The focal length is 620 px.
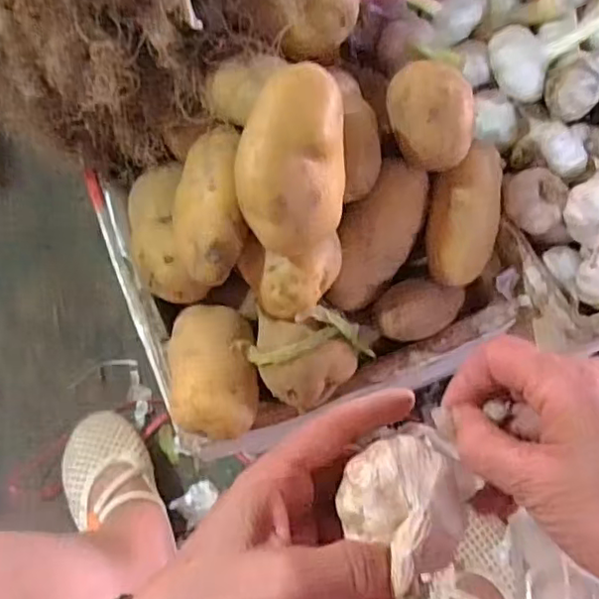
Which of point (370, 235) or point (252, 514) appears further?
point (370, 235)

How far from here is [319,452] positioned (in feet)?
0.918

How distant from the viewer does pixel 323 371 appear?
47.2cm

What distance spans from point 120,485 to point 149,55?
43.1 cm

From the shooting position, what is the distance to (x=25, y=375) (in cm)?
78.6

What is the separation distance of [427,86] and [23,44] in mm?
298

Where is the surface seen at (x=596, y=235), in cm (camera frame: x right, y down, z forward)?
(24.1, -5.2, 50.4)

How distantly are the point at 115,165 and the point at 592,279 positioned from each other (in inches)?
16.67

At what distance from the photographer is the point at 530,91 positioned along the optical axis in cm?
55.5

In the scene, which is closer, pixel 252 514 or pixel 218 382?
pixel 252 514

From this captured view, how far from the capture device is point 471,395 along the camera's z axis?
0.292 meters

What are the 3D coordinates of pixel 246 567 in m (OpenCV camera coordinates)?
(-0.020, 0.099, 0.230)

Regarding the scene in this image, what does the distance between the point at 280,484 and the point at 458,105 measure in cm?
31.0

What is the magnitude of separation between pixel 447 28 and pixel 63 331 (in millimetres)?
579

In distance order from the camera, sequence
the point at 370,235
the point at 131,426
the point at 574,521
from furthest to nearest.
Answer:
the point at 131,426 > the point at 370,235 > the point at 574,521

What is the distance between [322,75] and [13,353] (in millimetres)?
588

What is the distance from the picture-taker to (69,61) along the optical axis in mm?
442

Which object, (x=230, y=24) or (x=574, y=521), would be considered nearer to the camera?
(x=574, y=521)

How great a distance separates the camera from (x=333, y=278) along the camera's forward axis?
0.466 metres

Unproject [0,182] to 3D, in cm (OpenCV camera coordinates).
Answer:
(-43.2, -16.8, 89.7)

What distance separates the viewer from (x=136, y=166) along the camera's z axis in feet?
1.759

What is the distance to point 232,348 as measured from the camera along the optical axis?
0.478m

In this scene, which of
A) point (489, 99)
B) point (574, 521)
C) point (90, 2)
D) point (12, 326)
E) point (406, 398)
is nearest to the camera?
point (574, 521)
